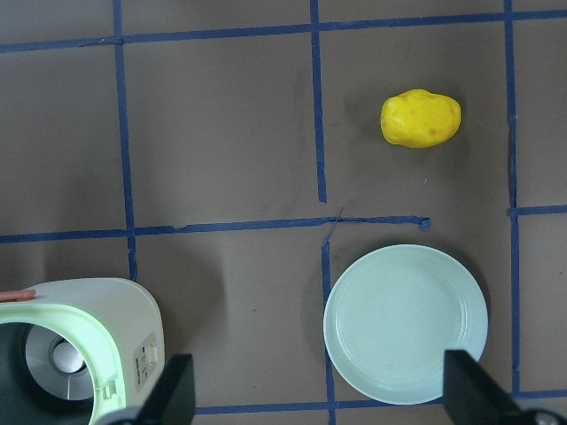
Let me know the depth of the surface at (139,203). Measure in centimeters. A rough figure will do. 52cm.
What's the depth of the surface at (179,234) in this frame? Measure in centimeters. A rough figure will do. 52cm.
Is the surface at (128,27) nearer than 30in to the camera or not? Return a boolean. True
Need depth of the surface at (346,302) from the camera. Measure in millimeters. 509mm.
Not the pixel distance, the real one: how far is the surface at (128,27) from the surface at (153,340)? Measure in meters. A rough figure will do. 0.38m.
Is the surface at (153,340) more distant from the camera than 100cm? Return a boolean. False
